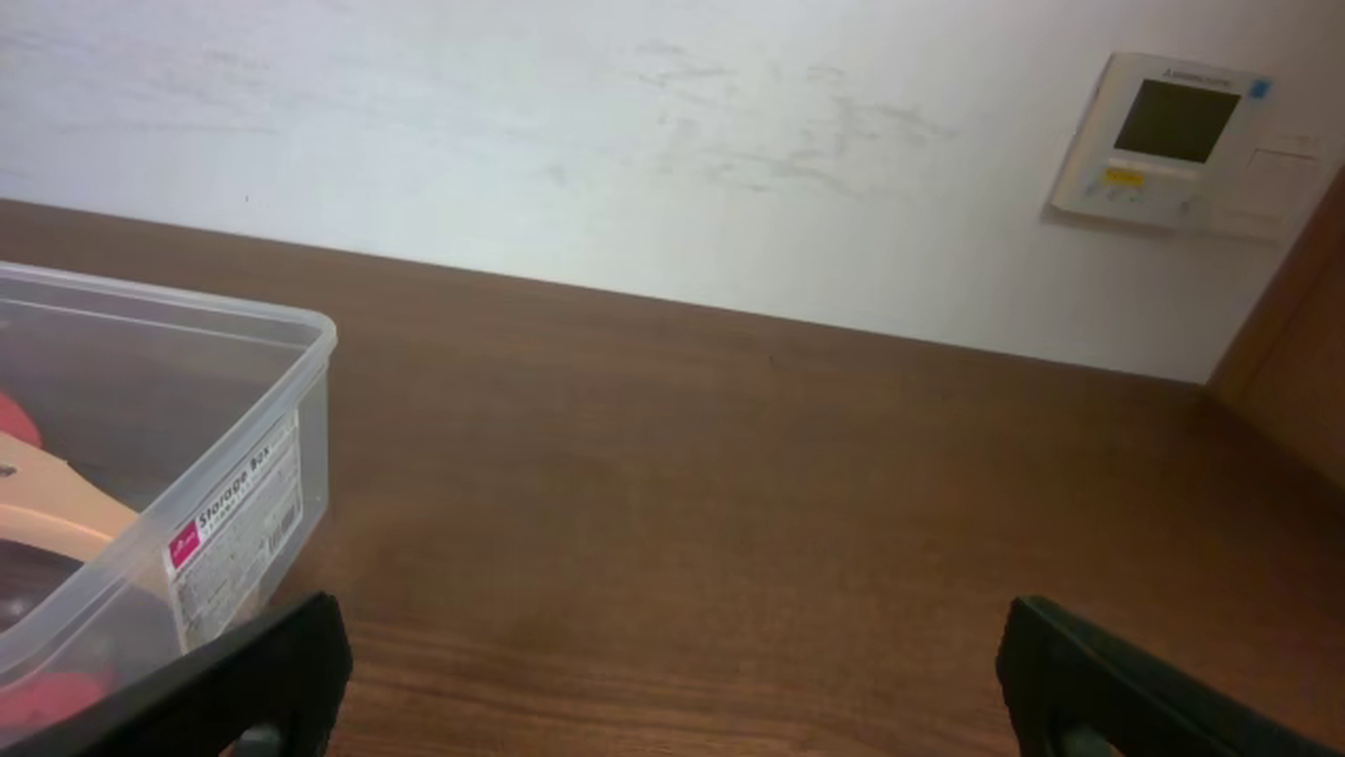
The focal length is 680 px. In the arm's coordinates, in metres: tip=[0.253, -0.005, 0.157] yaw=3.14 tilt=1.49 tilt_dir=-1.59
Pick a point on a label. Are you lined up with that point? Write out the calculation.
Label: pixel (228, 518)
Where the gripper would land if it went straight down: below the image
Error right in the image ≈ -0.135 m
Error up in the image ≈ 0.110 m
Image right, in the arm's axes = (cos(yaw), sin(yaw)) = (cos(3.14), sin(3.14)) = (-1.000, 0.002)
Image up, in the arm's axes = (-sin(yaw), cos(yaw)) = (-0.002, -1.000)
Move = error right * image right + error up * image up = -0.135 * (-1.000, 0.002) + 0.110 * (-0.002, -1.000) = (0.135, -0.110) m
Target = tip + move = (0.253, -0.005) + (0.135, -0.110) = (0.388, -0.115) m
Distance to move = sqrt(0.135^2 + (-0.110)^2) = 0.174 m
Lined up (within 0.02 m)? 0.174 >= 0.02, so no
